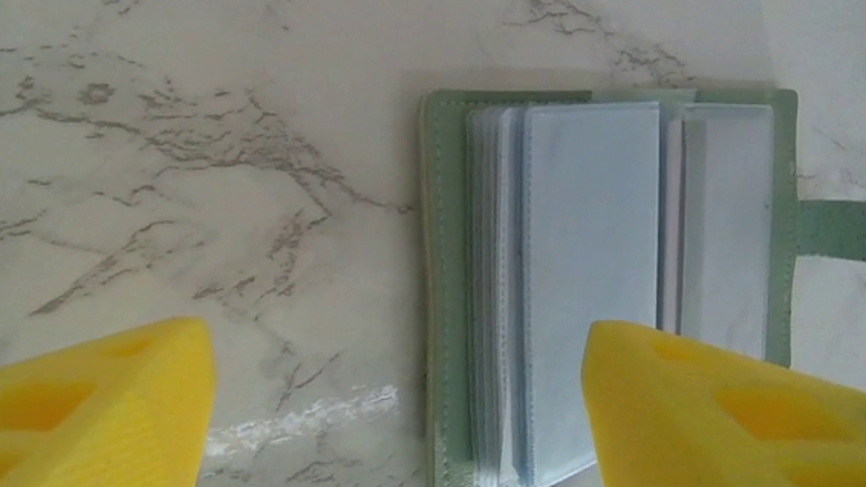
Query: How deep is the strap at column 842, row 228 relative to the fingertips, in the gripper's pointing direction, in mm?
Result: around 109 mm
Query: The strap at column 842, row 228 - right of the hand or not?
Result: yes
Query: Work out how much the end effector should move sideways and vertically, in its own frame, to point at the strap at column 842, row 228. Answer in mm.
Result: 159 mm right and 52 mm down
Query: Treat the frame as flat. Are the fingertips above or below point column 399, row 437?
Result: above
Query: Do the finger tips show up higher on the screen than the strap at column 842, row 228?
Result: no
